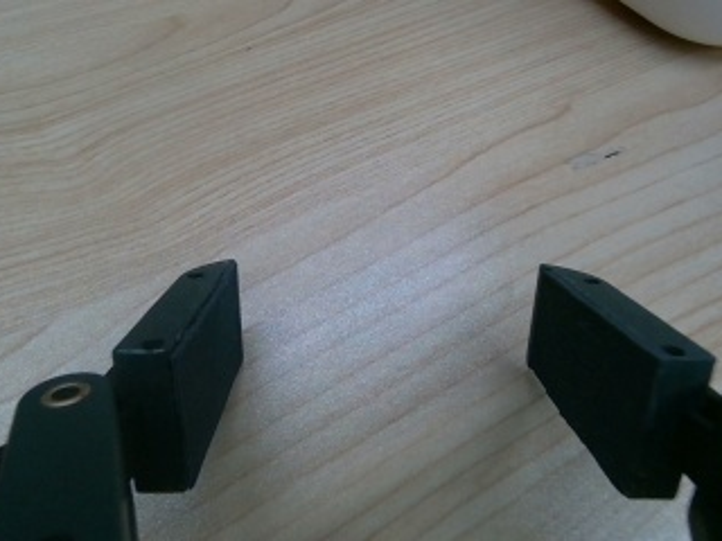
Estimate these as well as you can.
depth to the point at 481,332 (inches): 4.5
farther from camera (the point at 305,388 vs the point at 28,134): point at 28,134
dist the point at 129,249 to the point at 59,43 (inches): 3.3
